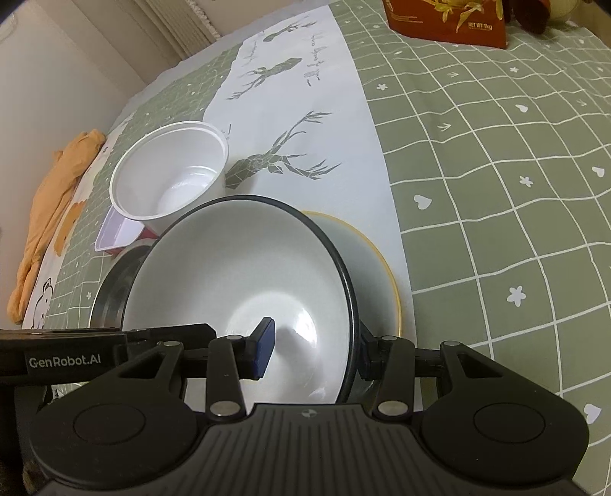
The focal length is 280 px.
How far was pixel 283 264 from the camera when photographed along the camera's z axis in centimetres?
15.6

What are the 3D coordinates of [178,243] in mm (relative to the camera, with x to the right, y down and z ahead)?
(-74, -8, 149)

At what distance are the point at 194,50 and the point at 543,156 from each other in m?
2.367

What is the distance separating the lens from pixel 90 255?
0.465m

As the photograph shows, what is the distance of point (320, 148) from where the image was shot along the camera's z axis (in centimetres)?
29.8

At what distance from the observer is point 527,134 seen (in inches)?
7.77

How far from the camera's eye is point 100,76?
1101 millimetres

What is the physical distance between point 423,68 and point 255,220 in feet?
1.108

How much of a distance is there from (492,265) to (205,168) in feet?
1.112

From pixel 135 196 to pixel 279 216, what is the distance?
0.256 m

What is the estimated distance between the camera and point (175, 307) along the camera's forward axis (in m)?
0.156

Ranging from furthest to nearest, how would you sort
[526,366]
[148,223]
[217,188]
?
[217,188] → [148,223] → [526,366]

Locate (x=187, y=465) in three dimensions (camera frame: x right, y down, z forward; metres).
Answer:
(-0.021, 0.036, 0.036)

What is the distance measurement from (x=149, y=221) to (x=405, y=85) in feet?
1.101

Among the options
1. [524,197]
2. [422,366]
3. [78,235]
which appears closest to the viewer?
[422,366]

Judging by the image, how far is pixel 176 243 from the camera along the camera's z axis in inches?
5.85

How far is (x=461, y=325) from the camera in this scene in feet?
0.540

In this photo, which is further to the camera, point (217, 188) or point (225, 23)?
point (225, 23)

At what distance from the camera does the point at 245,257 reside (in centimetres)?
16.2

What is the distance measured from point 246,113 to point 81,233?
1.753 feet

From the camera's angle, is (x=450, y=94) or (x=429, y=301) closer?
(x=429, y=301)

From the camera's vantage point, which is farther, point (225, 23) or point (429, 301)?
point (225, 23)

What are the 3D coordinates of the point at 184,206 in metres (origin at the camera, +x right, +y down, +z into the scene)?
(-0.120, -0.049, 0.252)
